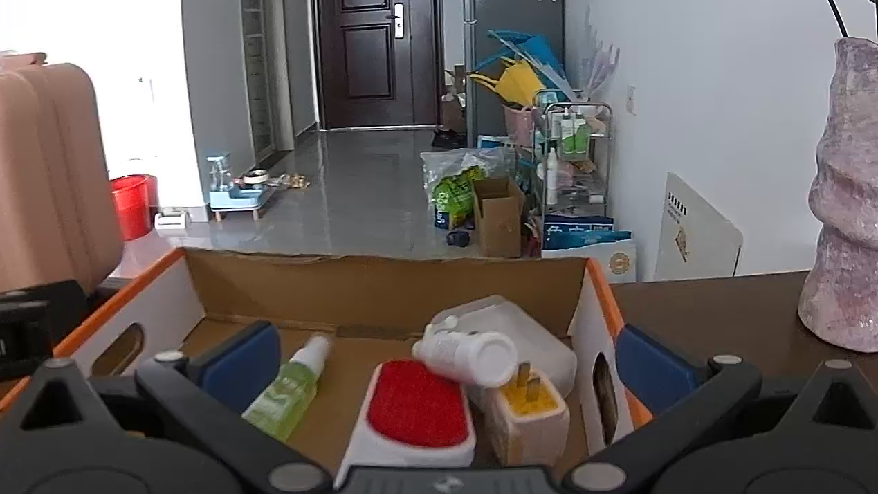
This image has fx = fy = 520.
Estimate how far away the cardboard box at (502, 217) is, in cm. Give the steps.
Real size ~ 18.6 cm
Edge pixels: (474, 217), (520, 217)
Apparent size = 520 - 474 = 46 px
Depth = focal length * real size / apparent size = 520 * 18.6 / 46 = 210.3 cm
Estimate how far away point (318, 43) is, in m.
4.34
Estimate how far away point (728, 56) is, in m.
0.92
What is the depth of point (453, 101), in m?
3.98
